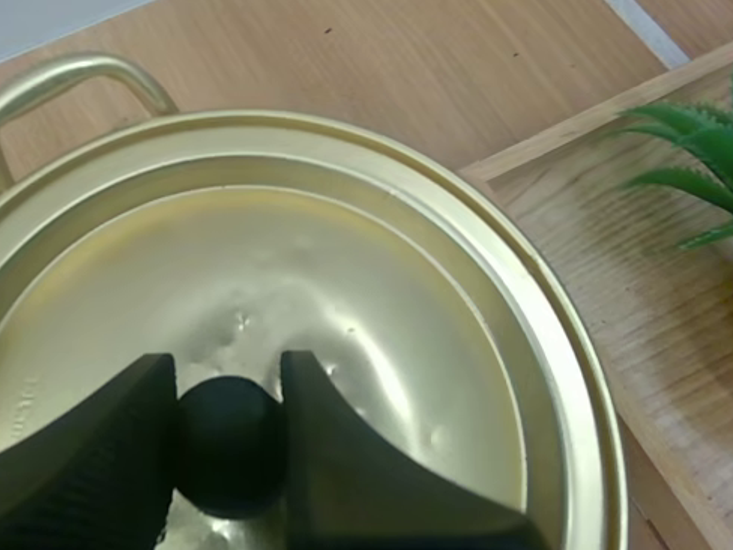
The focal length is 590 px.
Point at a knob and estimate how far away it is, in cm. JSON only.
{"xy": [230, 459], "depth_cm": 11.3}
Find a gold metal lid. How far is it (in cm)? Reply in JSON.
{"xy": [302, 256], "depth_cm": 14.8}
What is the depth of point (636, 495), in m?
0.191
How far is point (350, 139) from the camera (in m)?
0.153
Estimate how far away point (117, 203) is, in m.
0.152
